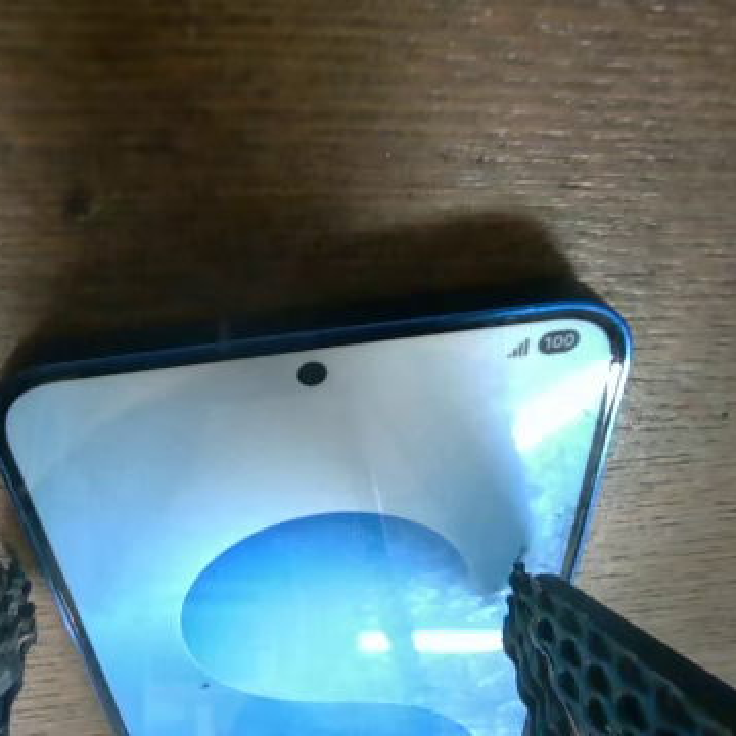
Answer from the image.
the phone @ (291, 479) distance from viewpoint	8.5 cm.
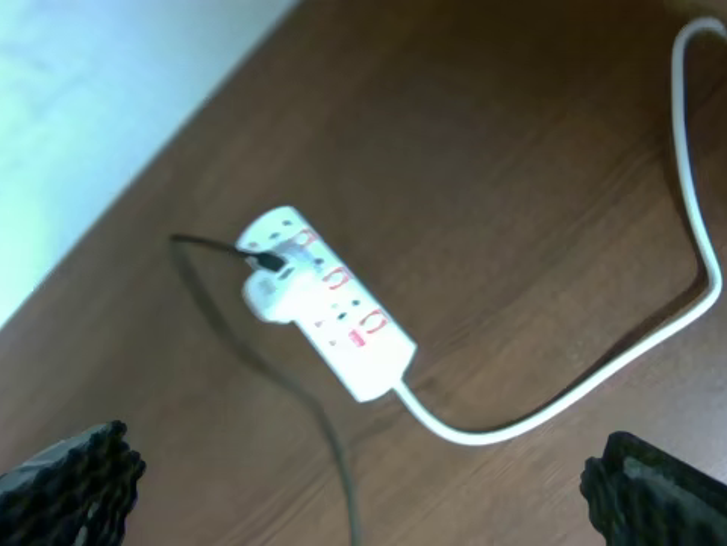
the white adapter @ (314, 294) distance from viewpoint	44.5 cm.
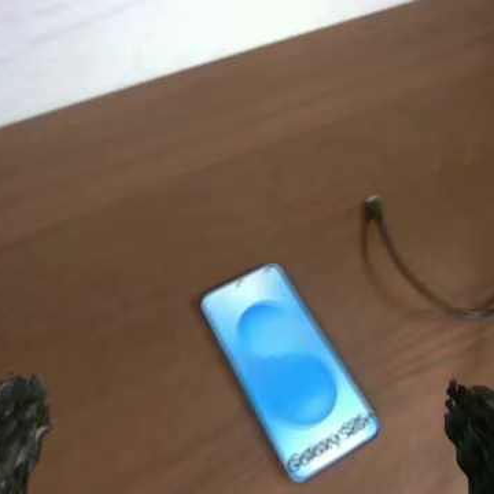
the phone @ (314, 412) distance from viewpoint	32.7 cm.
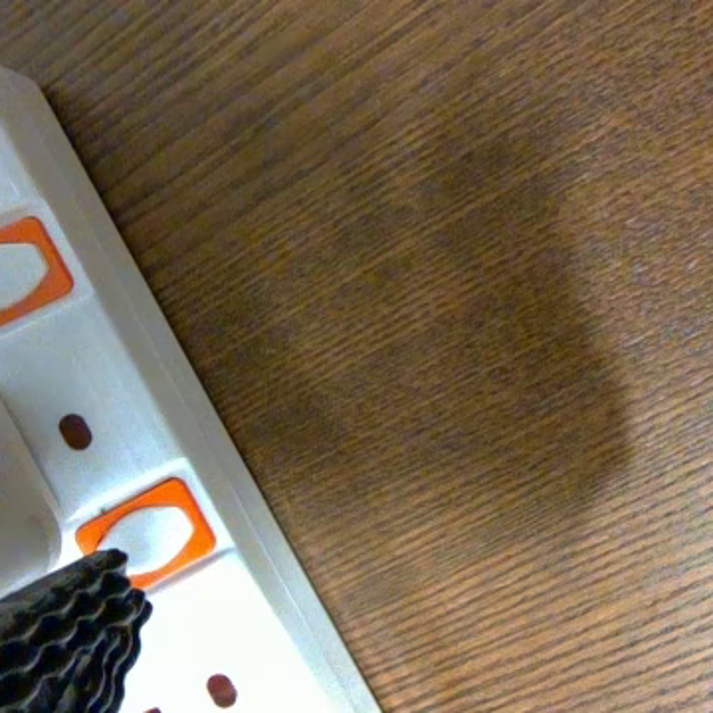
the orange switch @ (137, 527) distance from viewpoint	11.8 cm.
